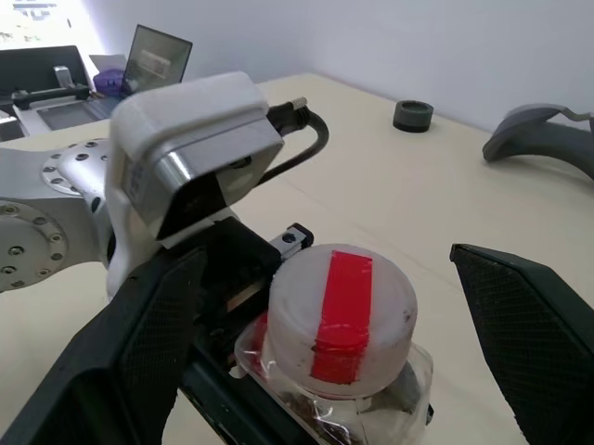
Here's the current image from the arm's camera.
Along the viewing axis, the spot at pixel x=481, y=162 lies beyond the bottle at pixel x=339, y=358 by 43.2 cm.
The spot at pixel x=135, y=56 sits 104.2 cm from the camera.
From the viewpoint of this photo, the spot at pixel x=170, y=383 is 7.3 cm away.
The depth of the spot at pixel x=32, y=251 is 17.3 cm.
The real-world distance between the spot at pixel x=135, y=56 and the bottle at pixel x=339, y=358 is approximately 118.0 cm.
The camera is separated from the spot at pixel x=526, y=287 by 7.1 cm.
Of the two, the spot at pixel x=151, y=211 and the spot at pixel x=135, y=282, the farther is the spot at pixel x=151, y=211.
